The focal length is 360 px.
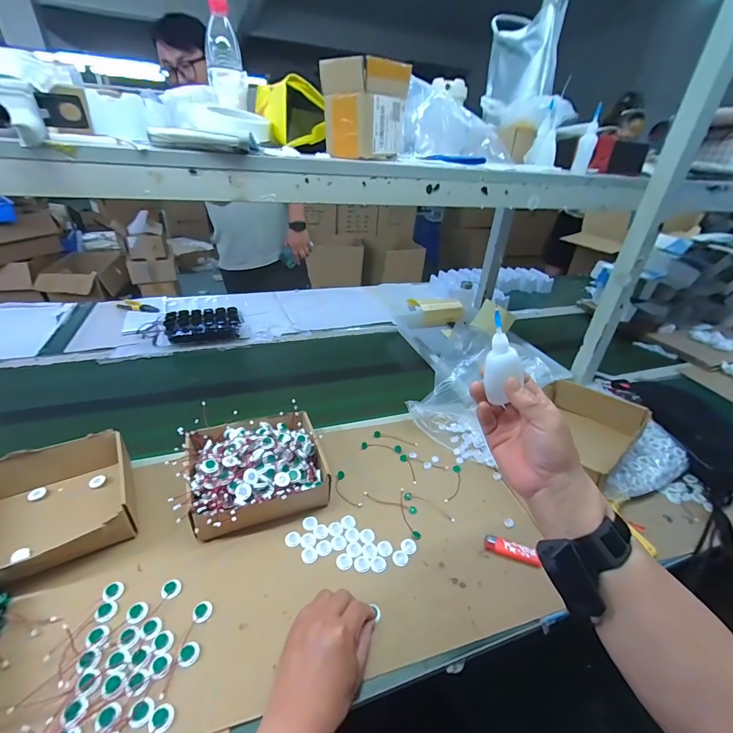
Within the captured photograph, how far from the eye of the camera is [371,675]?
1.384ft

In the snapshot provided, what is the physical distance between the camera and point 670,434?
0.742m

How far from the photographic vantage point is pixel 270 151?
0.519 metres

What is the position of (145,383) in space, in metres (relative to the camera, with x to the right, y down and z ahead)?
(-0.612, 0.047, 1.010)

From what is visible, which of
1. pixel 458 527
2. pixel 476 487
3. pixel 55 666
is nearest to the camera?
pixel 55 666

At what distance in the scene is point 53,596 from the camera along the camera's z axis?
0.473 meters

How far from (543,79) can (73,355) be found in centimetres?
127.5

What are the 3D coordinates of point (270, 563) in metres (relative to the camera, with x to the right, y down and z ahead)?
(-0.137, 0.284, 0.523)

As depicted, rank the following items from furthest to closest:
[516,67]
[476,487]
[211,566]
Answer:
1. [516,67]
2. [476,487]
3. [211,566]

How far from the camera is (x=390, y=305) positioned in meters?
1.323

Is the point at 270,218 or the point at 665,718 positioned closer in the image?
the point at 665,718

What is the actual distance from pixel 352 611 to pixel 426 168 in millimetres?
624

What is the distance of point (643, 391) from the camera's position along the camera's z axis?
0.876m

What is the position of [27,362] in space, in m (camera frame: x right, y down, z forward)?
(-0.841, -0.009, 0.903)

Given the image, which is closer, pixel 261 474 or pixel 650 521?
pixel 261 474

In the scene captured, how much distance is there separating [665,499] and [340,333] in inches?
34.32

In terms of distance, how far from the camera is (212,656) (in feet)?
1.398

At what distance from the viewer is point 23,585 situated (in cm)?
46.4

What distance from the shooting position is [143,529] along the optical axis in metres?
0.550

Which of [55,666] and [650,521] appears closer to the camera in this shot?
[55,666]

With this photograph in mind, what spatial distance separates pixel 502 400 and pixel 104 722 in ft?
1.736

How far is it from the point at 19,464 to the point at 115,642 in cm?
32.3

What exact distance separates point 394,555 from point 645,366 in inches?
45.33
